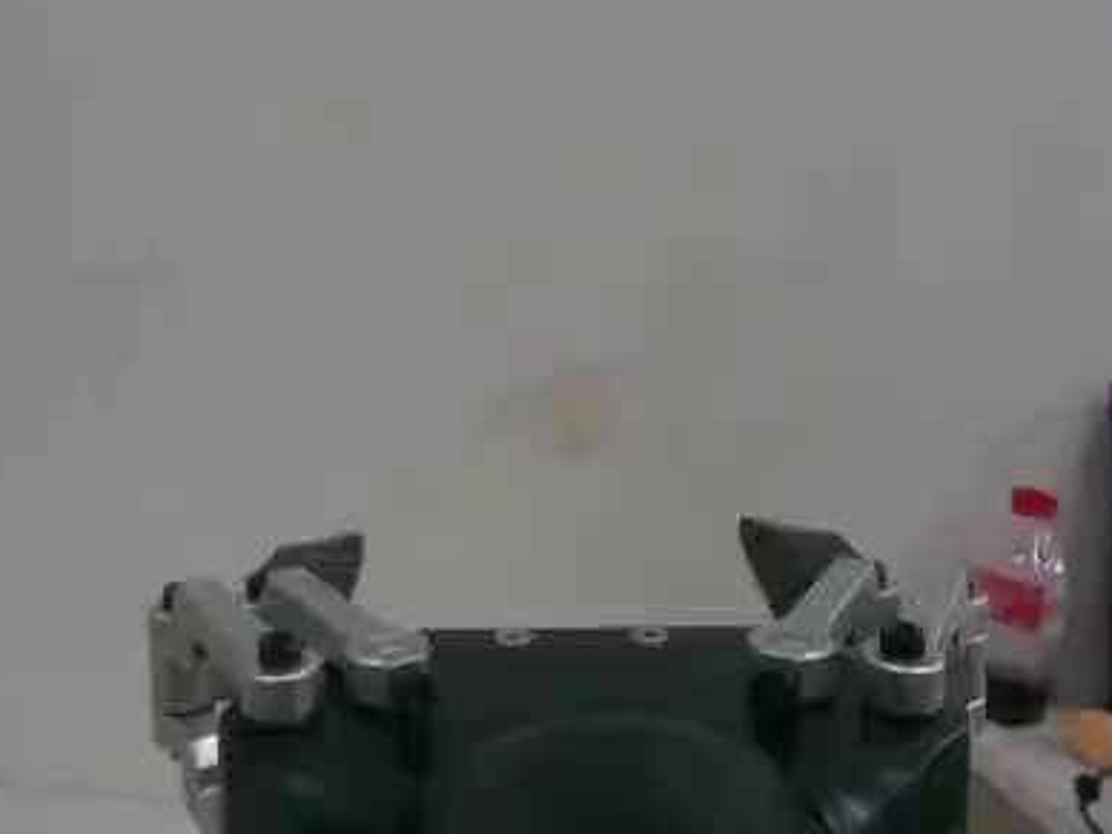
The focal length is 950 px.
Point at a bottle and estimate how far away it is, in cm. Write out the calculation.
Pixel: (1018, 580)
Edges: (1020, 485), (1020, 723)
Apparent span = 723 - 485 = 238 px
Real span ≈ 15.8 cm
Distance = focal length * real span / apparent span = 950 * 15.8 / 238 = 63.1 cm
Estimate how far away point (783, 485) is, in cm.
68.3
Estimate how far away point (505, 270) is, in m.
0.66
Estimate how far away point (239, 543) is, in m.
0.66
